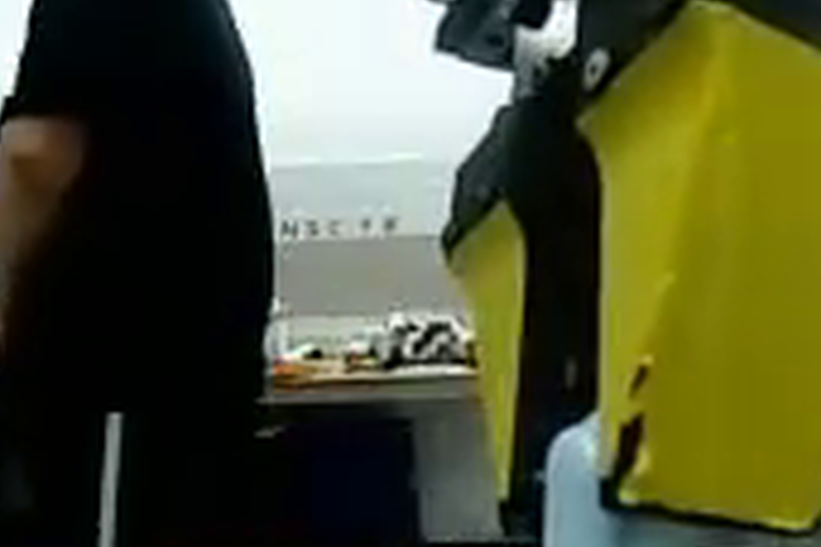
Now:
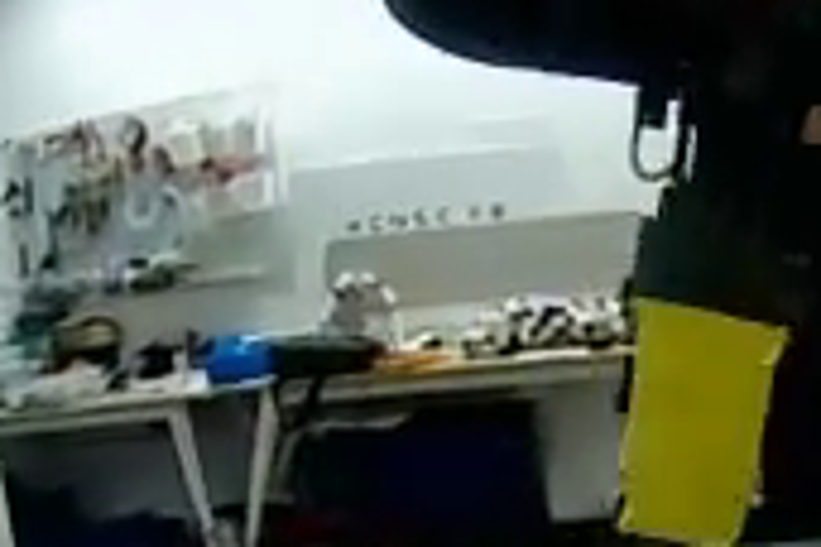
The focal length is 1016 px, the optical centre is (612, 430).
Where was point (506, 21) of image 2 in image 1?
moved
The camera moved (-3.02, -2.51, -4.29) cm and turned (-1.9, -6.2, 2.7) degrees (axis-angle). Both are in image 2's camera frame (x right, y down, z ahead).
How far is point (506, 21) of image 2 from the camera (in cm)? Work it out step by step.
Match in image 1: it moved, so can't triangulate
Estimated depth ≈ 21.2 cm
